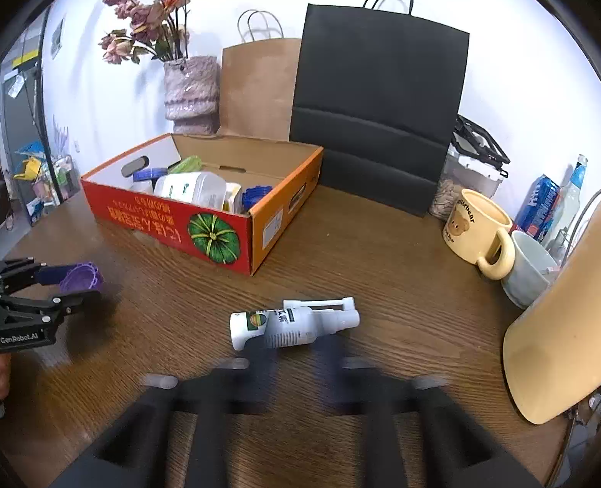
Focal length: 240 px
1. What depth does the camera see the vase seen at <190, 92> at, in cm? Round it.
Close to 37cm.
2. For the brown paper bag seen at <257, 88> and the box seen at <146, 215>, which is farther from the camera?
Probably the brown paper bag.
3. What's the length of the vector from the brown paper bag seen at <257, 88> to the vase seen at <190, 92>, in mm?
~146mm
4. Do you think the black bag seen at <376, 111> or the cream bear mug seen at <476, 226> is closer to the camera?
That's the cream bear mug.
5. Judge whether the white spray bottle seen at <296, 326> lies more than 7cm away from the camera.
yes
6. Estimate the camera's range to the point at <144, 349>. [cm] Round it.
It's roughly 14cm from the lens.
